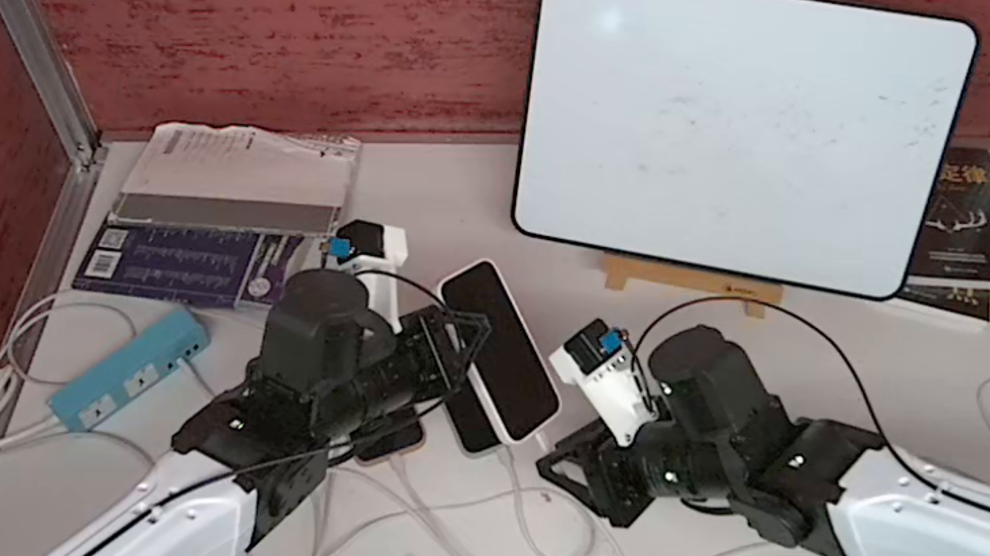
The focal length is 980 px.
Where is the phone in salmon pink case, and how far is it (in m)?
(386, 439), 0.958 m
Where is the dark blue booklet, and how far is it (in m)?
(224, 265), 1.069 m
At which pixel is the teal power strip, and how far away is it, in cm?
(81, 404), 95.1 cm
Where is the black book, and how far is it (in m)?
(965, 253), 1.091 m
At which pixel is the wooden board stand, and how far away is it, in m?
(617, 271), 1.073 m
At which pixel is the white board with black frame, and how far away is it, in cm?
(805, 142), 96.9 cm
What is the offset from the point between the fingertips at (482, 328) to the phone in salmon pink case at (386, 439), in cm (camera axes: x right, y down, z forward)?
-9.7, 12.2, 13.8
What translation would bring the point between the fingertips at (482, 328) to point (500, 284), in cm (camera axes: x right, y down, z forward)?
1.5, -3.6, 2.4
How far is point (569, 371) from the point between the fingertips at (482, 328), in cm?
9.6
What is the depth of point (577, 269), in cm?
109.0
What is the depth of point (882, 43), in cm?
91.5
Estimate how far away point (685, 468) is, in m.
0.711
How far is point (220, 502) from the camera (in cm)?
56.3
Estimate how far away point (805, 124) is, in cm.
96.6
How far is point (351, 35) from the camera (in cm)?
115.4
